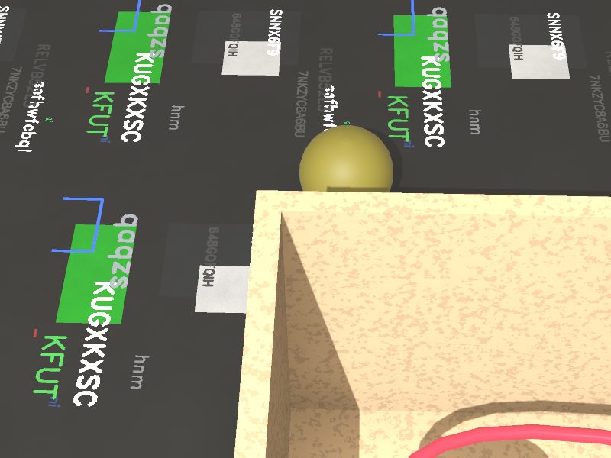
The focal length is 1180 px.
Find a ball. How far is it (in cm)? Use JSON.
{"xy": [346, 162], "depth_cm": 68.5}
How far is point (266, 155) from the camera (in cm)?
76.1
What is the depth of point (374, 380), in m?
0.61
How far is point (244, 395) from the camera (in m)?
0.45
